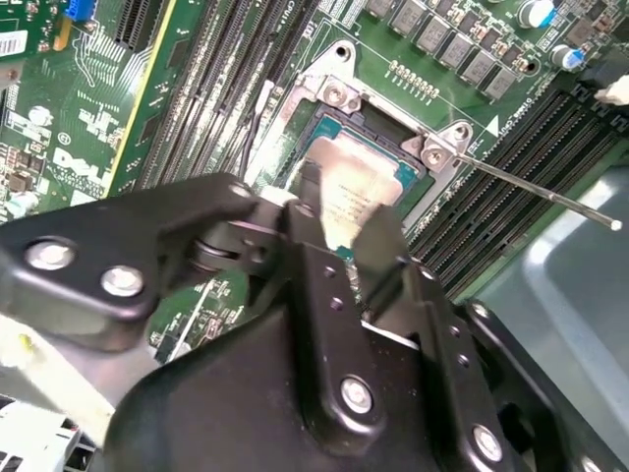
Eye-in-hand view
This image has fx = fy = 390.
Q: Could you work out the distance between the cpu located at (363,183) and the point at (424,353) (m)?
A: Around 0.085 m, point to point.
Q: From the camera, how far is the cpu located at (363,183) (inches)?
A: I'd say 6.3 in.
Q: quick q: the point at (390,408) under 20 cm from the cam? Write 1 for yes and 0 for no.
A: 1
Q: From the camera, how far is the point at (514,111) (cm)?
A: Its depth is about 15.0 cm.
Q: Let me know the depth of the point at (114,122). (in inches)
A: The point at (114,122) sits about 6.2 in away.
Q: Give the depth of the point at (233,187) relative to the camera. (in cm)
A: 10.9 cm or so.
